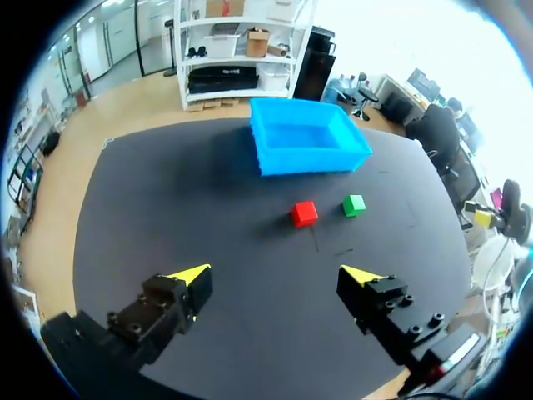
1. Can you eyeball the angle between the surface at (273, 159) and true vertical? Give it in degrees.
5 deg
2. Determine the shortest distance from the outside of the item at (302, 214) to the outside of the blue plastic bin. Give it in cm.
7.1 cm
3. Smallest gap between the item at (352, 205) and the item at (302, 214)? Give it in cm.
7.2 cm
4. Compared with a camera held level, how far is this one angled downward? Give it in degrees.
60 deg
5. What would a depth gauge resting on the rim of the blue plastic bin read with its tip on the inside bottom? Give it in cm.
6.6 cm
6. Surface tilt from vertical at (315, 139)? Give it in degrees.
88 deg
